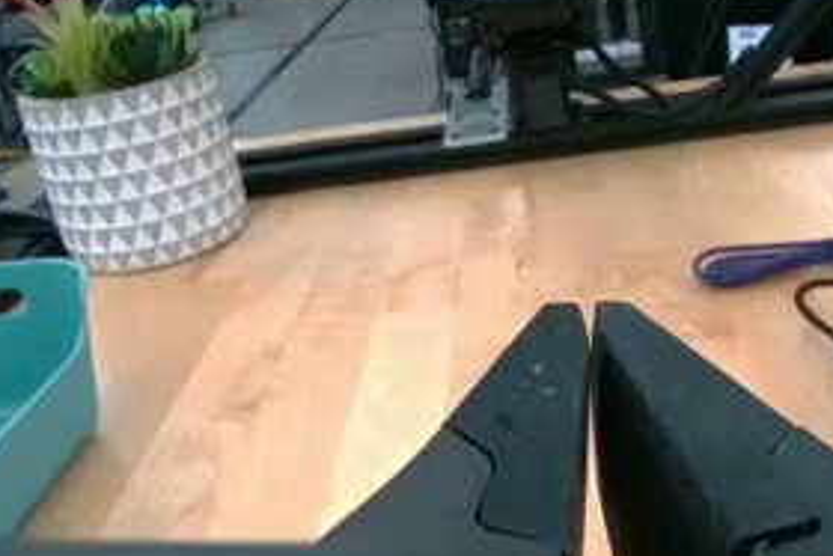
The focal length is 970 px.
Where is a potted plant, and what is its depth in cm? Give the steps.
Position in the image: (120, 102)
Edges: (96, 15), (162, 263)
Apparent span = sqrt((162 - 96)**2 + (263 - 15)**2) = 257 px
Physical span ~ 17.0 cm
Depth = focal length * physical span / apparent span = 970 * 17.0 / 257 = 64.2 cm
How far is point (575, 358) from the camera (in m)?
0.088
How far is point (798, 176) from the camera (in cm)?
64.6
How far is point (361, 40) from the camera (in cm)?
543.2
